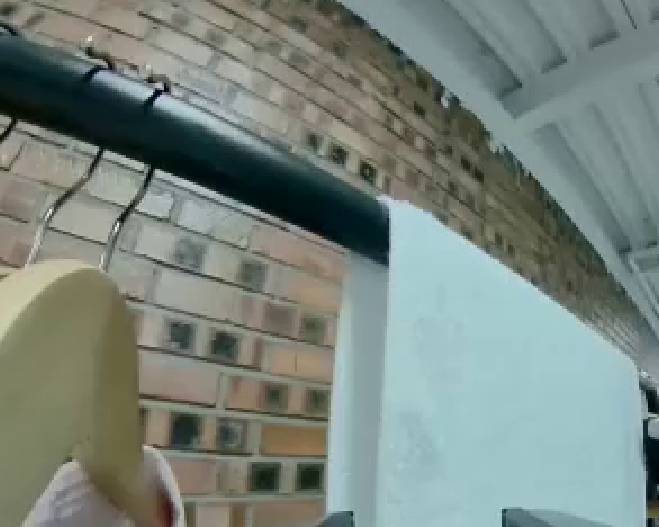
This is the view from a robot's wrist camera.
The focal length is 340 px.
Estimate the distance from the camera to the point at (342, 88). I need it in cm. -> About 78.8 cm.
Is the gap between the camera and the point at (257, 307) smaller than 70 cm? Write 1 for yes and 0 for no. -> 1
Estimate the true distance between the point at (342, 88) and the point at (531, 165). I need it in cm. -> About 93.1 cm.
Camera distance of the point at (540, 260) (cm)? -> About 110.0 cm.
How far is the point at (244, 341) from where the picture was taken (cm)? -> About 51.7 cm.
